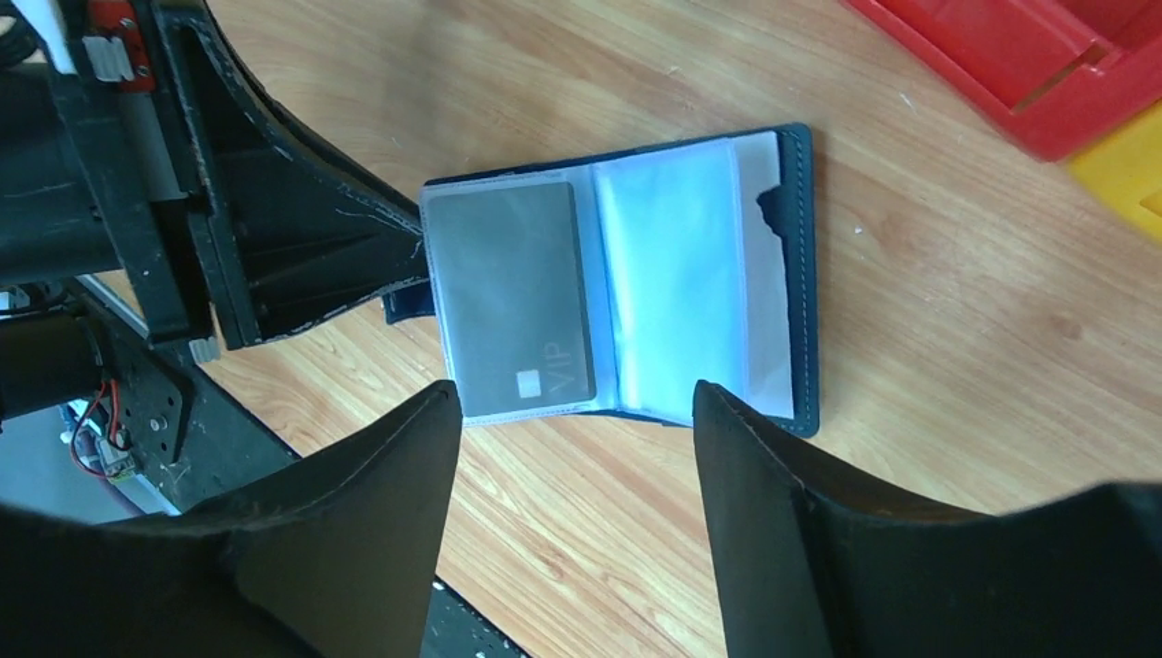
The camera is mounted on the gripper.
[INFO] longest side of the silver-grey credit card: 9 cm
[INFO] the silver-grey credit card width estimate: 5 cm
